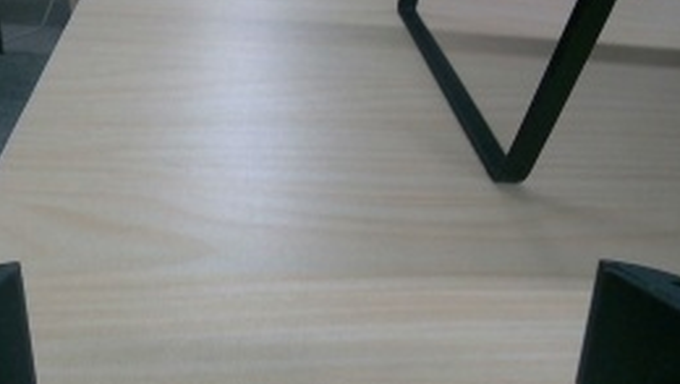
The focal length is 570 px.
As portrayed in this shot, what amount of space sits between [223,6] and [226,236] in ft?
0.888

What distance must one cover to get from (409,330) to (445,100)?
0.204m

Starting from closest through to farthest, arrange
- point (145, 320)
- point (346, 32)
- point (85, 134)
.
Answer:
point (145, 320) < point (85, 134) < point (346, 32)

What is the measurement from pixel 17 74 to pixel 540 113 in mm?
1471

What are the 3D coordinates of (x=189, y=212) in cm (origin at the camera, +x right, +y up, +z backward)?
(-6.8, -0.9, -24.9)

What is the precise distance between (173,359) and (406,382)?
8.2cm

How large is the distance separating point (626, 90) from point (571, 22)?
0.187 m

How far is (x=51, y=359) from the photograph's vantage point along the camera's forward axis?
176mm

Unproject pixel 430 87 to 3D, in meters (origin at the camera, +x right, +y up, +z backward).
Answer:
(0.058, 0.069, -0.398)

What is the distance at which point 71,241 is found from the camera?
220 millimetres

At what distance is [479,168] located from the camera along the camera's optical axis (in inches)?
12.93

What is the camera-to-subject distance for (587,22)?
0.940ft

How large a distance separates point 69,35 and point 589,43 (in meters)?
0.309

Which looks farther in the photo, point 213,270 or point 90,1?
point 90,1

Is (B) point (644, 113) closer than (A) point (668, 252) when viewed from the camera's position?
No

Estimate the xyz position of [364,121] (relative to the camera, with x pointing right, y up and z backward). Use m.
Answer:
(0.013, 0.041, -0.345)

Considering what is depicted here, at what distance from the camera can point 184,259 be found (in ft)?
0.741

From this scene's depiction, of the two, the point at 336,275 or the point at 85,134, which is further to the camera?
the point at 85,134

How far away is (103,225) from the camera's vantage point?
0.759 feet

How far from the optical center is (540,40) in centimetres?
49.8

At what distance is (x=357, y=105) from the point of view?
14.14 inches

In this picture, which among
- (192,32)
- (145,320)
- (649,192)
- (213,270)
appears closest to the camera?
(145,320)

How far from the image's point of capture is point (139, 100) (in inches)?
12.51
